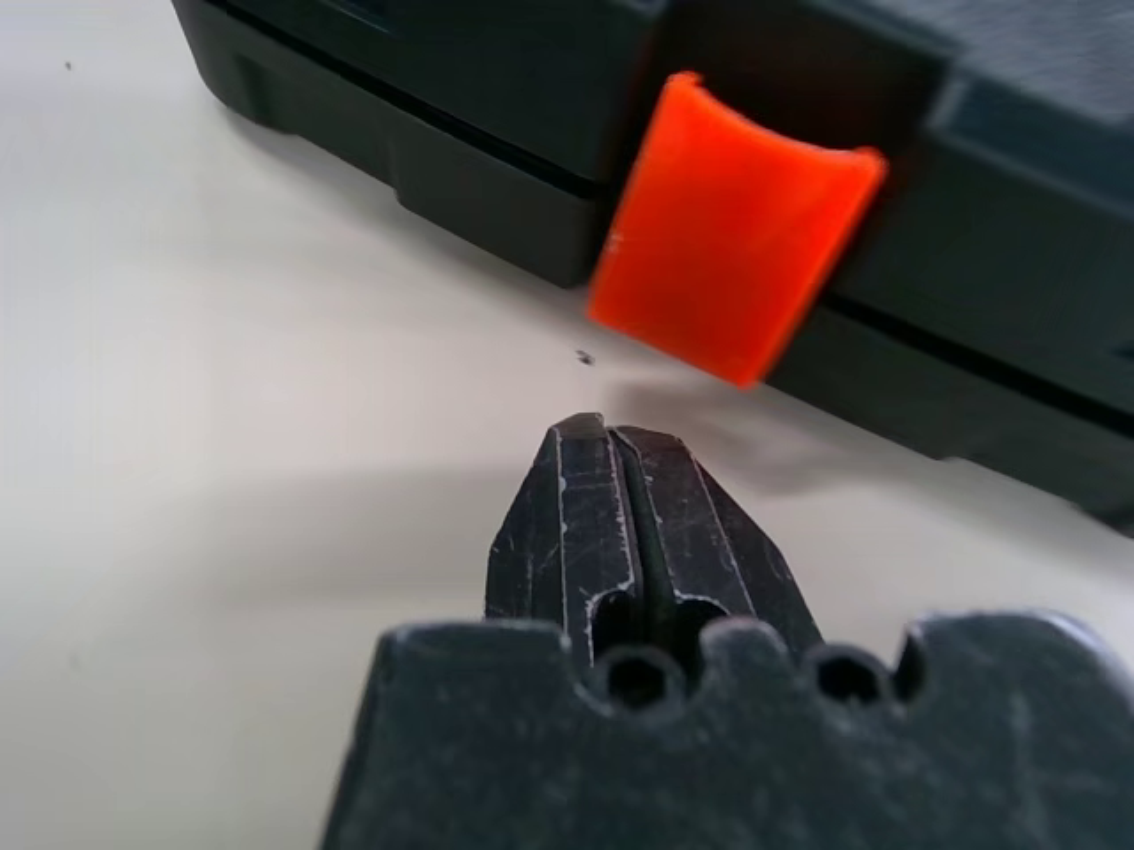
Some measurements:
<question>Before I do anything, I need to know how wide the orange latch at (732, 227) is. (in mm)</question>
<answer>About 30 mm</answer>
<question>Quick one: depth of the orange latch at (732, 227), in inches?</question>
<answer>About 3.8 in</answer>
